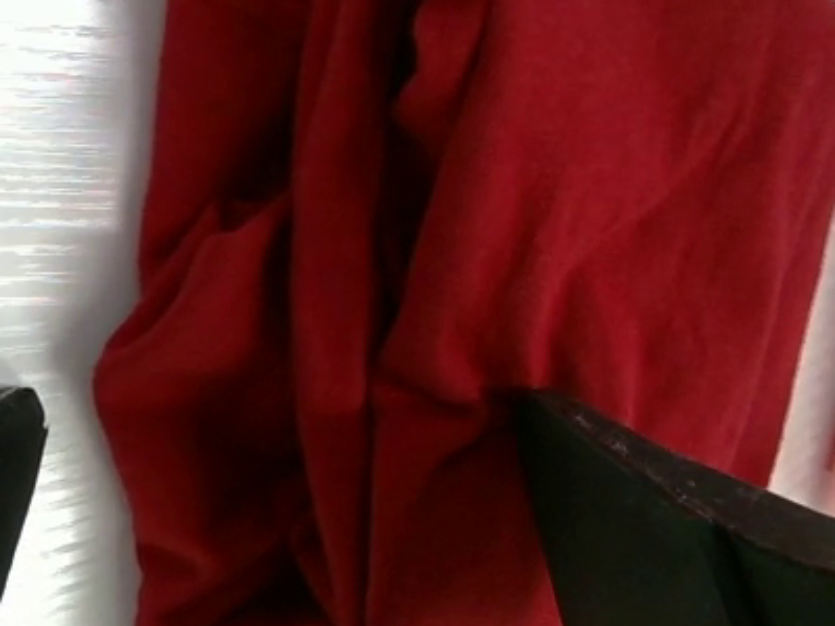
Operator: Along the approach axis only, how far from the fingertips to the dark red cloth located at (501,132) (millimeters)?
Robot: roughly 10 mm
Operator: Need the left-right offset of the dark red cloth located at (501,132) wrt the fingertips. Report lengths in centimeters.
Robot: 3.3 cm right
